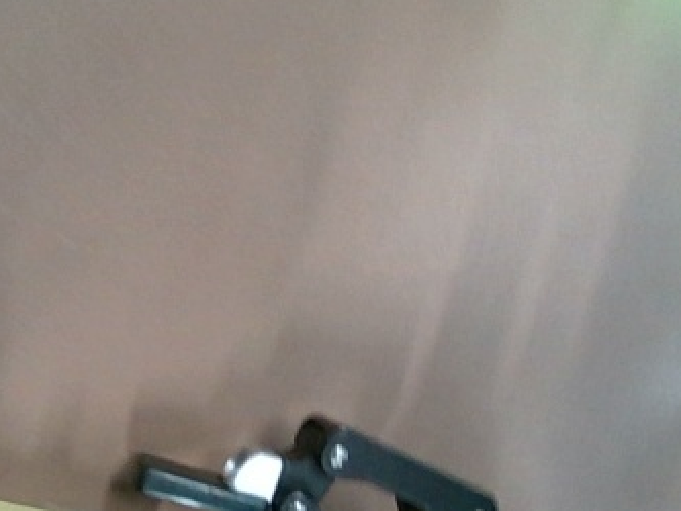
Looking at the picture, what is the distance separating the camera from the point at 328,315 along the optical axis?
0.902 ft

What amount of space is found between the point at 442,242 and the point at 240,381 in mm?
102

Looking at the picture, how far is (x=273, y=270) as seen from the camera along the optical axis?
0.257 m

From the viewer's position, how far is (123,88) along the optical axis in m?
0.217

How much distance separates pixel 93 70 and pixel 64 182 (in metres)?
0.031

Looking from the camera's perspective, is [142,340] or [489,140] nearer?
[142,340]

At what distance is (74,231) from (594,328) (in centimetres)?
26.3

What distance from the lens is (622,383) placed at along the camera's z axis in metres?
0.411

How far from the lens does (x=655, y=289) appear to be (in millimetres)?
421

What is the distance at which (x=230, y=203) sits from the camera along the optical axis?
0.800 feet

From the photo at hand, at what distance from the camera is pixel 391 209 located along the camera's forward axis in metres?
0.290

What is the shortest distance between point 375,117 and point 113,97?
0.321 feet

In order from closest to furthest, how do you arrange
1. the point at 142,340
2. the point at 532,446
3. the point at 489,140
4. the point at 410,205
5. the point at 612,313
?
1. the point at 142,340
2. the point at 410,205
3. the point at 489,140
4. the point at 532,446
5. the point at 612,313

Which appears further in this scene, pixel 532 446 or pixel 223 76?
pixel 532 446

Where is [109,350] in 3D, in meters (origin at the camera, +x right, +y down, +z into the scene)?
(-0.066, 0.027, 0.220)

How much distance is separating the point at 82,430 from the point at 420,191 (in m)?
0.150

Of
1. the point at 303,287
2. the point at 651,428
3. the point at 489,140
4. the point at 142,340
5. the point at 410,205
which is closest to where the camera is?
the point at 142,340

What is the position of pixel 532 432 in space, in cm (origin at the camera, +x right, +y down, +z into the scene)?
(8.7, 8.1, 36.4)

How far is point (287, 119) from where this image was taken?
256 millimetres

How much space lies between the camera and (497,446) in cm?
34.8

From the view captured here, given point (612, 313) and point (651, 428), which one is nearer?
point (612, 313)

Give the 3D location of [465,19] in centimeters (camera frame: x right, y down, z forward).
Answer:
(4.4, -8.5, 30.5)

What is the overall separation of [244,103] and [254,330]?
0.071 metres
